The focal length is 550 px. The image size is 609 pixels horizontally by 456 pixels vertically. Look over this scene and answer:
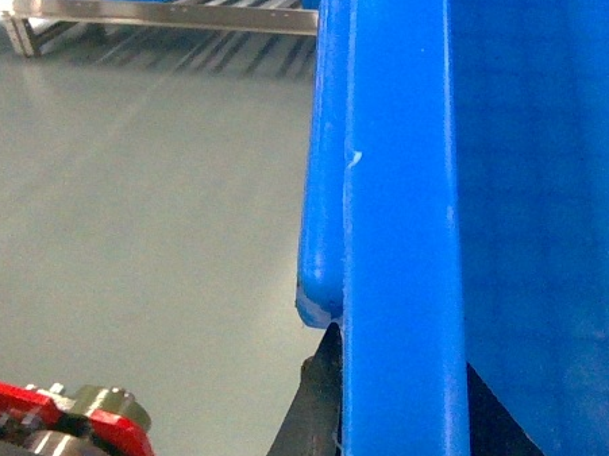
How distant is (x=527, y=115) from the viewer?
0.25m

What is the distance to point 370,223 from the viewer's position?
0.07 metres

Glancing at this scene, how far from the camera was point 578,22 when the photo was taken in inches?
10.35

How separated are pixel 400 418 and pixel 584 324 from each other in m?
0.19

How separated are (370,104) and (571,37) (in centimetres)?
23.7

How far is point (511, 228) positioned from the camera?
23.4 centimetres

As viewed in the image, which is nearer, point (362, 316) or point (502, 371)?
point (362, 316)

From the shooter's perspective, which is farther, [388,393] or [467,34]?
[467,34]

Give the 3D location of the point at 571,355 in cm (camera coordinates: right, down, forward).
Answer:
(11.0, 5.3, 21.9)

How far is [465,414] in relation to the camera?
0.07 metres

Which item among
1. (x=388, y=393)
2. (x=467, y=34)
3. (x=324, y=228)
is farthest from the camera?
(x=467, y=34)

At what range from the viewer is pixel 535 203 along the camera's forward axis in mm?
238

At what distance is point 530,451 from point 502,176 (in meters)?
0.19

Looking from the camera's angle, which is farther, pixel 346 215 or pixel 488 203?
pixel 488 203

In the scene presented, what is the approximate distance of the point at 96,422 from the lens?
390mm

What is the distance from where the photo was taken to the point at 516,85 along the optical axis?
0.838ft

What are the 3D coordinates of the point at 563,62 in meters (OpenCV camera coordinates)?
(0.127, -0.081, 0.258)

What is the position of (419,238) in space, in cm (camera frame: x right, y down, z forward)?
(1.5, 0.1, 6.8)

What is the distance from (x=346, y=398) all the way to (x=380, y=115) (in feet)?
0.12

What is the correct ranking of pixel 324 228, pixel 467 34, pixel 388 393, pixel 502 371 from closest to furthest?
pixel 388 393 → pixel 324 228 → pixel 502 371 → pixel 467 34

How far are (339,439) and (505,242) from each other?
0.593 feet

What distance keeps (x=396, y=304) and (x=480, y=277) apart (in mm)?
173

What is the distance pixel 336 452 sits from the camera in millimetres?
73
